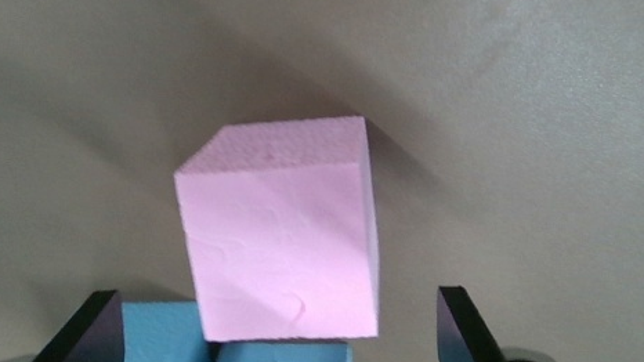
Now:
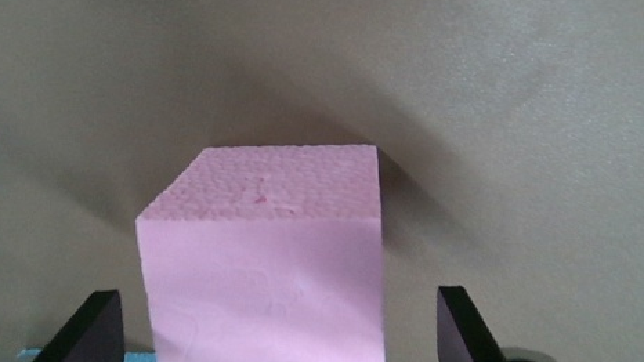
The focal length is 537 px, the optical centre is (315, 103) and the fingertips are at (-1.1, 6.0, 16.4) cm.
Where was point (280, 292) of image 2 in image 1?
[287, 225]
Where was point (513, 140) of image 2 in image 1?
[476, 105]
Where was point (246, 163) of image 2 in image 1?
[258, 134]
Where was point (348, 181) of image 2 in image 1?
[338, 141]
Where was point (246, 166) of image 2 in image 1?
[258, 136]
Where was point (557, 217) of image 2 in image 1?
[519, 168]
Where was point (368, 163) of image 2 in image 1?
[355, 129]
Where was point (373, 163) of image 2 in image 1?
[360, 129]
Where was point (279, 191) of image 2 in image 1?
[283, 150]
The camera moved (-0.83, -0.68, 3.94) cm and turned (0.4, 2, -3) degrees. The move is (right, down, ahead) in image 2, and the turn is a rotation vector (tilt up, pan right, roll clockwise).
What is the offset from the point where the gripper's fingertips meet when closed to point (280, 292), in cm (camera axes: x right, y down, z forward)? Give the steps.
In image 1: (287, 225)
Lens distortion: small
With the camera's turn undone = (287, 225) rotated by (-0.4, -2, 3) degrees = (262, 227)
Shift in y = 227 − 292 = -65 px
Pixels from centre = 227 − 103 = 124 px
Depth = (focal length × move down − pixels from centre × move ahead) / shift = (537 × (-0.68) − 124 × 3.94) / (-65) = (-365.16 − 488.56) / (-65) = -853.72 / (-65) = 13.1 cm
Right of the camera = (x − centre x) × depth / focal length = (280 − 315) × 13.1 / 537 = -0.9 cm
Down from the camera = (y − centre y) × depth / focal length = (292 − 103) × 13.1 / 537 = 4.6 cm
From the fingertips = (right, down, depth) − fingertips = (-0.9, 4.6, 13.1) − (-1.1, 6.0, 16.4) = (0.2, -1.4, -3.3) cm
If I closed now, would that point be between the fingertips? maybe
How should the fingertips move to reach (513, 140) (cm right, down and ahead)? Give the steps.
In image 1: (476, 105)
Lens distortion: small
With the camera's turn undone = (476, 105) rotated by (-0.4, -2, 3) degrees = (455, 117)
Shift in x = 455 − 513 = -58 px
Pixels from centre = 455 − 315 = 140 px
Depth = (focal length × move right − pixels from centre × move ahead) / shift = (537 × (-0.83) − 140 × 3.94) / (-58) = (-445.71 − 551.6) / (-58) = -997.31 / (-58) = 17.2 cm
Right of the camera = (x − centre x) × depth / focal length = (513 − 315) × 17.2 / 537 = 6.3 cm
Down from the camera = (y − centre y) × depth / focal length = (140 − 103) × 17.2 / 537 = 1.2 cm
From the fingertips = (right, down, depth) − fingertips = (6.3, 1.2, 17.2) − (-1.1, 6.0, 16.4) = (7.4, -4.8, 0.8) cm
If I closed now, would that point be between the fingertips? no
